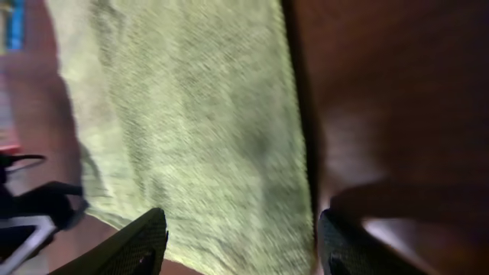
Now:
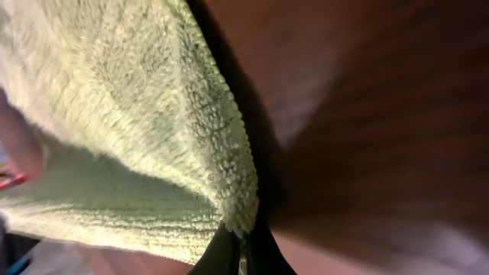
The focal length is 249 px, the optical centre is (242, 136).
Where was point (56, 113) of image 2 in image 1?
[111, 89]
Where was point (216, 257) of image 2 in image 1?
on the gripper
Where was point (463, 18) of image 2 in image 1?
on the gripper
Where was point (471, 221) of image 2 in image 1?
on the gripper
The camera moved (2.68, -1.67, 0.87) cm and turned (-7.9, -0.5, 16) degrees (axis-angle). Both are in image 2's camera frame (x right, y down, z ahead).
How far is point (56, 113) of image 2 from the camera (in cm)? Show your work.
Match in image 1: (111, 89)
Lens distortion: small
Corrected for the turn = (111, 89) rotated by (7.9, 0.5, -16) degrees = (98, 92)
Parallax in x = 98 - 56 = 42 px
Pixels from centre = 98 - 242 = -144 px
Depth = (focal length * move right - pixels from centre * move ahead) / parallax = (249 * 2.68 - (-144) * 0.87) / 42 = (667.32 - (-125.28)) / 42 = 792.6 / 42 = 18.9 cm
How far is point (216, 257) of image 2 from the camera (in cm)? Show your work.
Match in image 1: it moves with the camera, so can't triangulate
Depth by eye ≈ 6.1 cm
